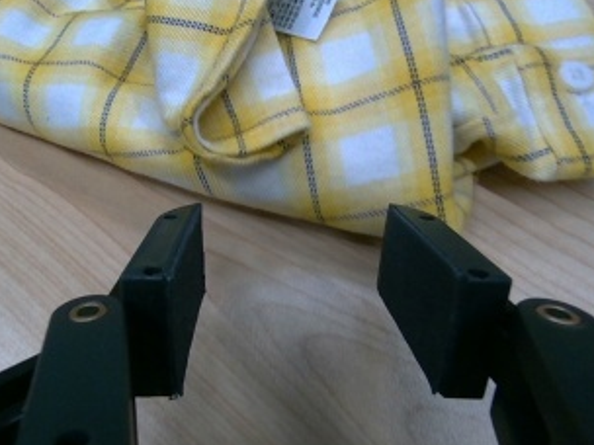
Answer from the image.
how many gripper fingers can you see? Two
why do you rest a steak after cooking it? Resting lets the juices settle back into the meat, so less runs out when you cut it.
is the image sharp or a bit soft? A bit soft and grainy
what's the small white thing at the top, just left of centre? A printed label or tag
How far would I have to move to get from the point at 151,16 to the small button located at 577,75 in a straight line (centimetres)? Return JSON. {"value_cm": 12.3}
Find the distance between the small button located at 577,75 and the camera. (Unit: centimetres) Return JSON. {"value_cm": 13.2}
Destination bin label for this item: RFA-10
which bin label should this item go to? It should go to the bin labelled RFA-10.
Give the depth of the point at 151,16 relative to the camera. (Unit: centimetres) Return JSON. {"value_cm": 11.0}
